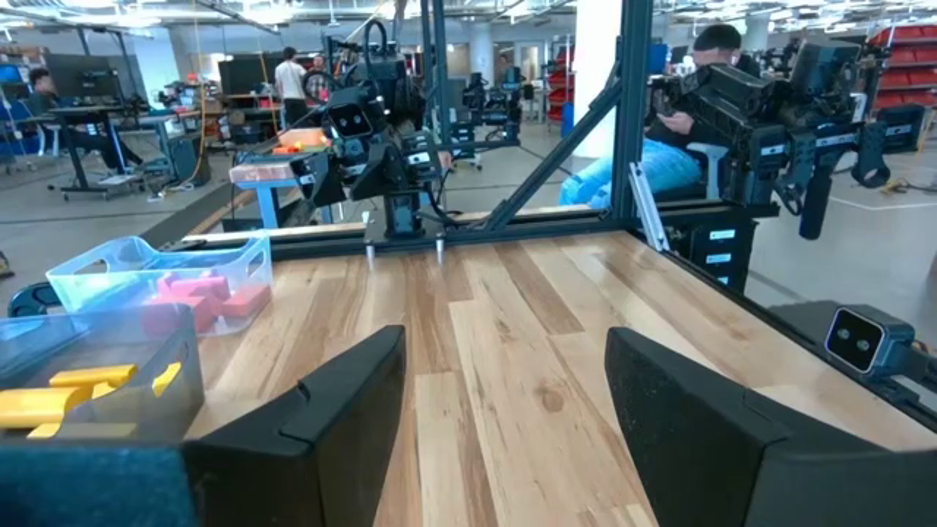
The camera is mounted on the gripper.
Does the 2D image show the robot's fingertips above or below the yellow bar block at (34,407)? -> above
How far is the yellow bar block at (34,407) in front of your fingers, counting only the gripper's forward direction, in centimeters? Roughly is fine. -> 20
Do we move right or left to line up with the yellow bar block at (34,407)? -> left
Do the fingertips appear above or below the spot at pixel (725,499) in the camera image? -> above
